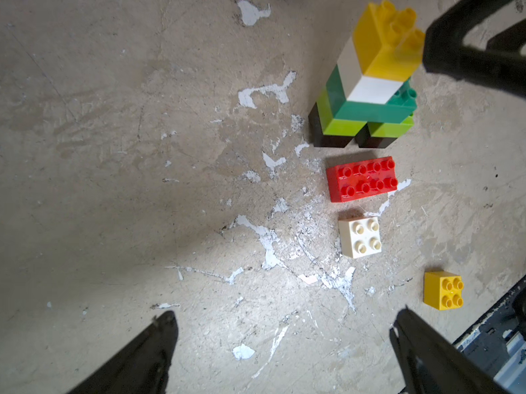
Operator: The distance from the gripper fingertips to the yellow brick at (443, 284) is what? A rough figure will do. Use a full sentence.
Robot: The yellow brick at (443, 284) is located 8 inches from the end effector's fingertips.
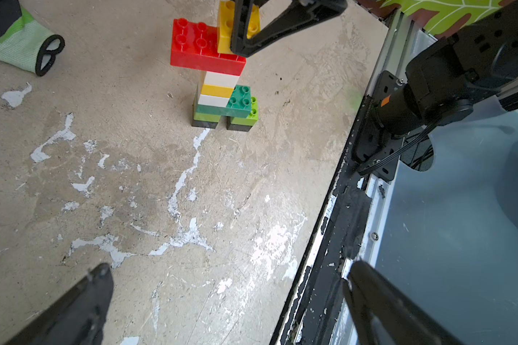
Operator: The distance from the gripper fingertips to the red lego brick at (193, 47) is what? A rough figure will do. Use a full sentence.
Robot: The red lego brick at (193, 47) is located 6 inches from the end effector's fingertips.
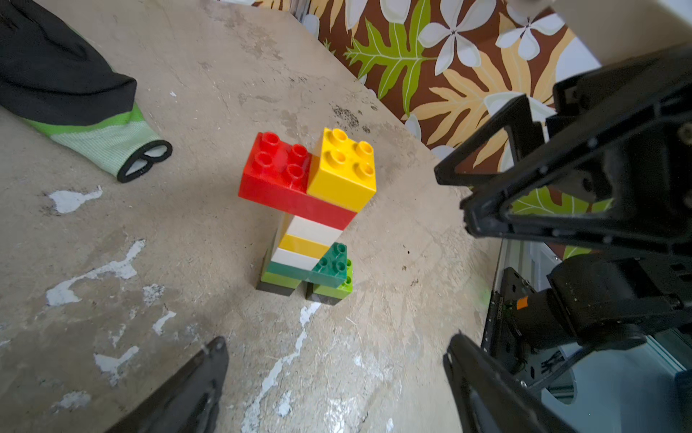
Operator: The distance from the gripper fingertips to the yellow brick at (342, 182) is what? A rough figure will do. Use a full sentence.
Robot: The yellow brick at (342, 182) is located 3 inches from the end effector's fingertips.
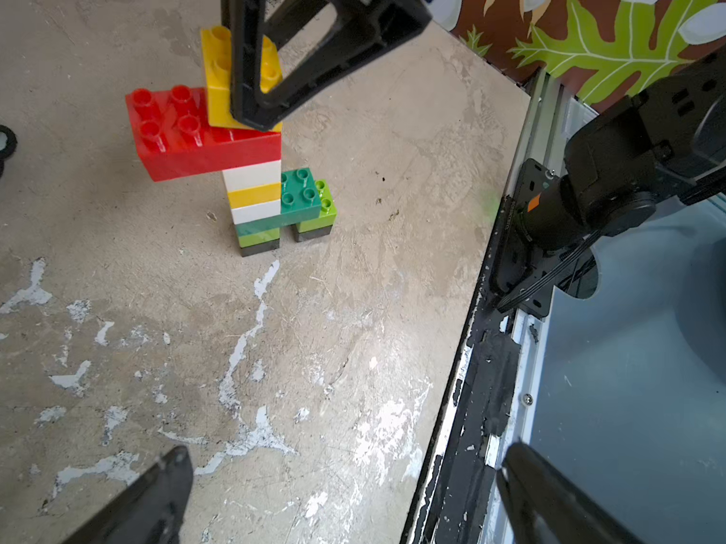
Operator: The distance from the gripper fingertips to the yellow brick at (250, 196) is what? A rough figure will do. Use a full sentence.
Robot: The yellow brick at (250, 196) is located 6 inches from the end effector's fingertips.
